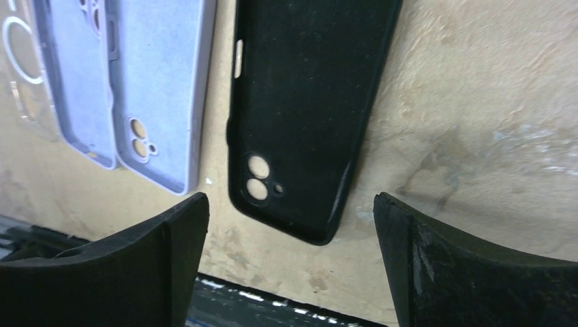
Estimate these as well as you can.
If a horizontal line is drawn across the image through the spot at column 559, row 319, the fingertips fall above it.
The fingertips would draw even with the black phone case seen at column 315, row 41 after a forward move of 54 mm.
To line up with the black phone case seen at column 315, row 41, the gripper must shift right.
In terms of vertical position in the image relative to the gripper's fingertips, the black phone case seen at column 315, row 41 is further up.
